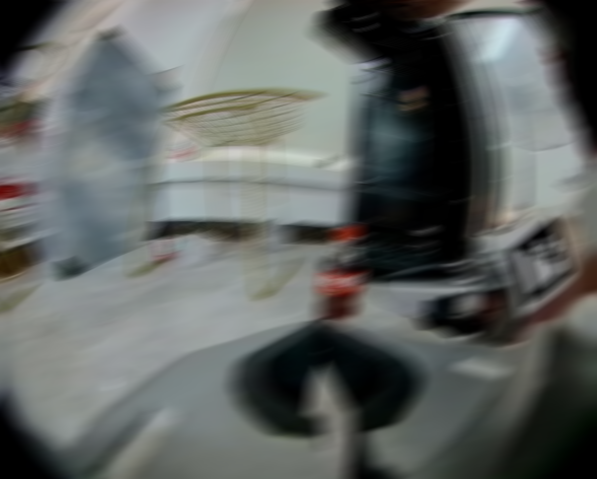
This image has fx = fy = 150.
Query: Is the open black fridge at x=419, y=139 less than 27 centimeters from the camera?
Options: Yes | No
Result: No
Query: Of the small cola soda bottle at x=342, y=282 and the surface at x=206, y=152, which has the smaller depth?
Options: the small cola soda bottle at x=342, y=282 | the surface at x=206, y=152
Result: the small cola soda bottle at x=342, y=282
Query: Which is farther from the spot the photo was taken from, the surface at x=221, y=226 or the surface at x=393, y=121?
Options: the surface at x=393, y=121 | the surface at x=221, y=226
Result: the surface at x=221, y=226
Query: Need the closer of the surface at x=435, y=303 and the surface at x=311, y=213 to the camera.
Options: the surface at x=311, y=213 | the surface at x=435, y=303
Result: the surface at x=435, y=303
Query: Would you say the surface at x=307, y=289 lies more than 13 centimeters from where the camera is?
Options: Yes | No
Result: Yes
